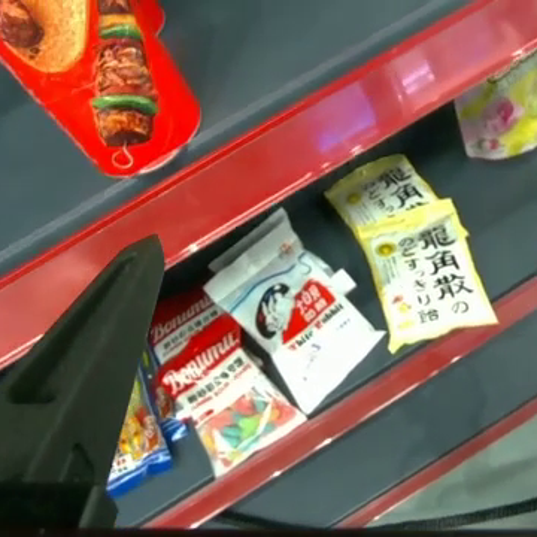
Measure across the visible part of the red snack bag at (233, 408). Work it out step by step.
True span ≈ 16.0 cm
Edge pixels: (188, 346), (262, 448)
Span in the image = sqrt((262 - 188)^2 + (448 - 346)^2) = 126 px
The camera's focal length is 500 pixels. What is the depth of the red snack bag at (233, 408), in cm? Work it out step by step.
Distance = focal length * true span / span in the image = 500 * 16.0 / 126 = 63.5 cm
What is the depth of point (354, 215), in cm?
70.9
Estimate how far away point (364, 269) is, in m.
0.674
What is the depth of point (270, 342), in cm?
62.0
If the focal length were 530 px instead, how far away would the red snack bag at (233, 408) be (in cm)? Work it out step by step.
Distance = focal length * true span / span in the image = 530 * 16.0 / 126 = 67.3 cm
